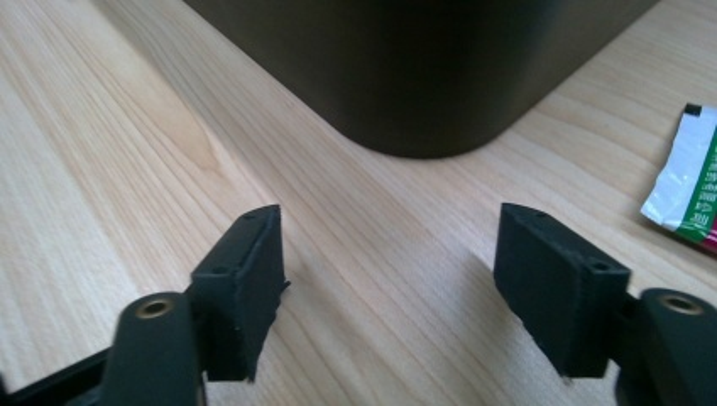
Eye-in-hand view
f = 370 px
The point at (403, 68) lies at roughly 97 millimetres from the camera.
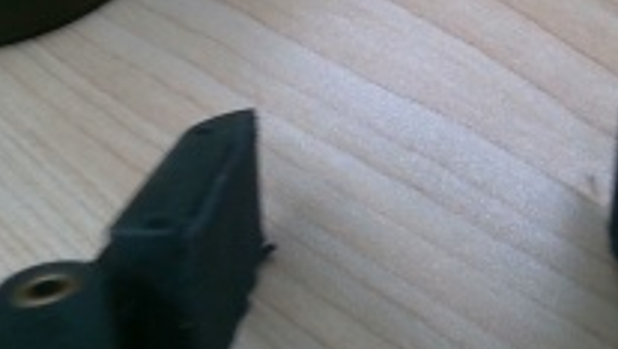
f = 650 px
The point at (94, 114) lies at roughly 124 millimetres from the camera.
